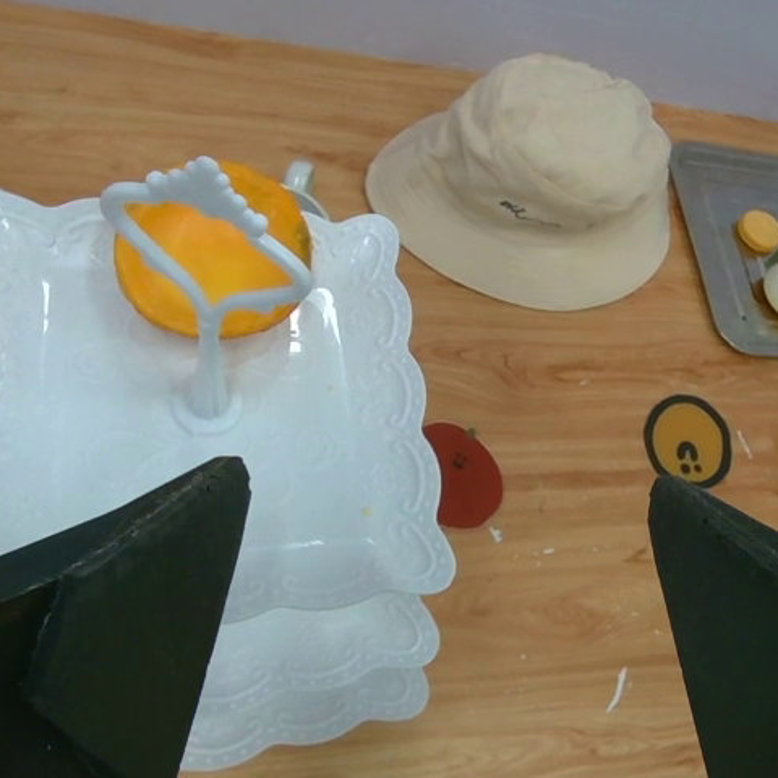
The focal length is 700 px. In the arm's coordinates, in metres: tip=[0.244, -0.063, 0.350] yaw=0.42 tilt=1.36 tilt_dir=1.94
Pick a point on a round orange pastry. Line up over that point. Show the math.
Round orange pastry: pixel (206, 243)
Spot straight below the gripper: (378, 574)
Error right in the image ≈ -0.067 m
Error up in the image ≈ 0.089 m
Image right, in the arm's axes = (cos(yaw), sin(yaw)) = (cos(0.42), sin(0.42)) = (0.913, 0.408)
Image up, in the arm's axes = (-sin(yaw), cos(yaw)) = (-0.408, 0.913)
Move = error right × image right + error up × image up = -0.067 × (0.913, 0.408) + 0.089 × (-0.408, 0.913) = (-0.097, 0.054) m
New position = tip + move = (0.244, -0.063) + (-0.097, 0.054) = (0.147, -0.009) m
Length of the move = √((-0.097)² + 0.054²) = 0.111 m
Lined up already (within 0.02 m)? 0.111 ≥ 0.02, so no
